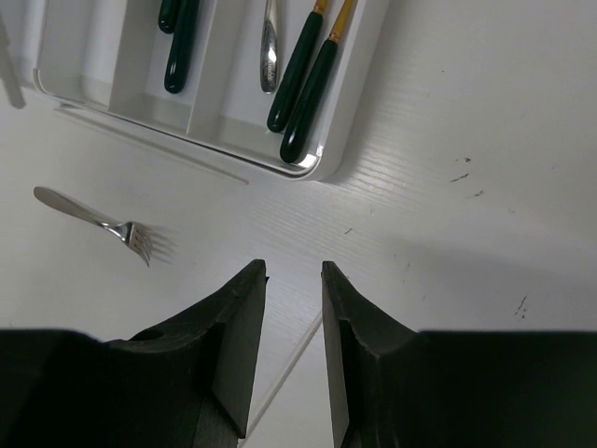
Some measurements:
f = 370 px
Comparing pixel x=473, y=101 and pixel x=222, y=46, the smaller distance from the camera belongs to pixel x=473, y=101.
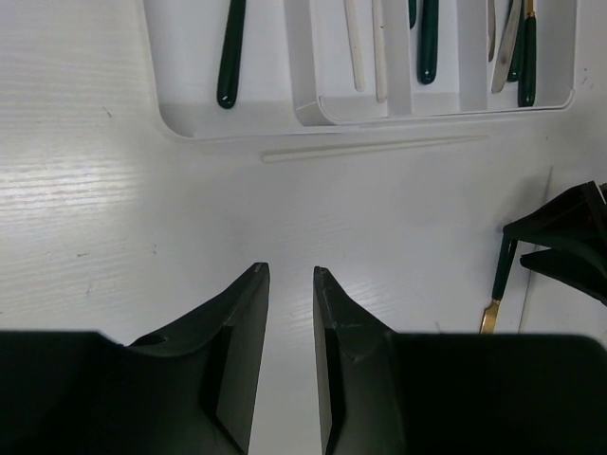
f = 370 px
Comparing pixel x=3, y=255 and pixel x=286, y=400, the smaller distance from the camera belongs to pixel x=3, y=255.
